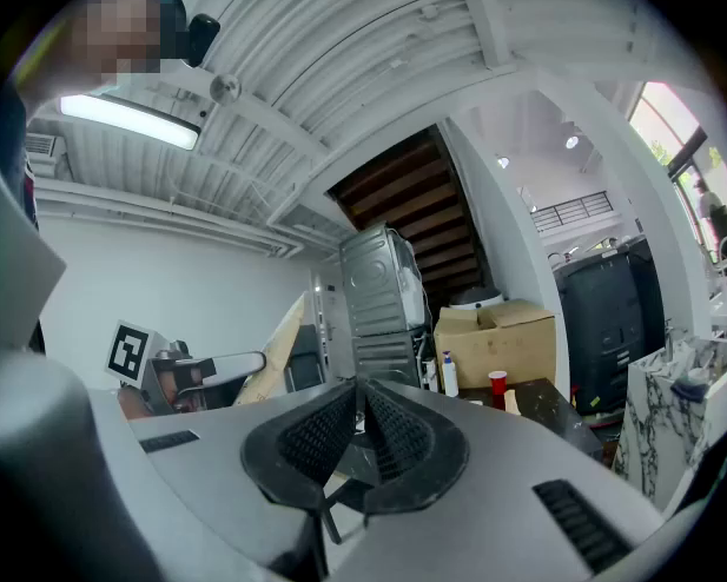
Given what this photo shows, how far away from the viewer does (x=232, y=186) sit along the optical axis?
1.52 m

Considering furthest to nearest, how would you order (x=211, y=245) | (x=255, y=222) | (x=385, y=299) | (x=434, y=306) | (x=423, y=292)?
(x=434, y=306)
(x=255, y=222)
(x=211, y=245)
(x=423, y=292)
(x=385, y=299)

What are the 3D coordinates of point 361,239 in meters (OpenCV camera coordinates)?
(-0.019, -0.411, 1.392)

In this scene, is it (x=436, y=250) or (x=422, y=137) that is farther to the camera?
(x=436, y=250)

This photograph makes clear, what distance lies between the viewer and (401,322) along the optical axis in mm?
1163

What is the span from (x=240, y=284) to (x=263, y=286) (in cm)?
30.8

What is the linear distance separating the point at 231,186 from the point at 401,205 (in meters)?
1.91

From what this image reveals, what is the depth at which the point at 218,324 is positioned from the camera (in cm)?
175.5

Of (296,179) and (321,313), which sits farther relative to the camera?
(321,313)

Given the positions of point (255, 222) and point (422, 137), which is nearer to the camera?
point (422, 137)

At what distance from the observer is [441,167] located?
144.1cm

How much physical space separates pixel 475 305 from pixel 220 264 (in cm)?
289.9

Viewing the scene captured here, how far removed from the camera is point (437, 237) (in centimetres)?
209.1

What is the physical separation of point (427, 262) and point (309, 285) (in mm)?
1883

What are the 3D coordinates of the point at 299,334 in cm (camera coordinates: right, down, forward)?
(-88.5, 59.9, 236.6)

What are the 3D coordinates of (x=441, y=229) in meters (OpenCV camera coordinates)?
(0.963, -0.769, 2.037)

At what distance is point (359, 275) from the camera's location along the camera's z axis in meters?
1.38

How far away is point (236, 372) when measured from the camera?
16.9 centimetres

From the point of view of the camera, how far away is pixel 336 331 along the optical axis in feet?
9.61

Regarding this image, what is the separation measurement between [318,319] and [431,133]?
2795mm

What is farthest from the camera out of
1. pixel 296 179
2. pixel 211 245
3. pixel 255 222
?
pixel 255 222

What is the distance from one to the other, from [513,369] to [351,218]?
78.38 inches

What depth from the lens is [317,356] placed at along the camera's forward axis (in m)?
2.46
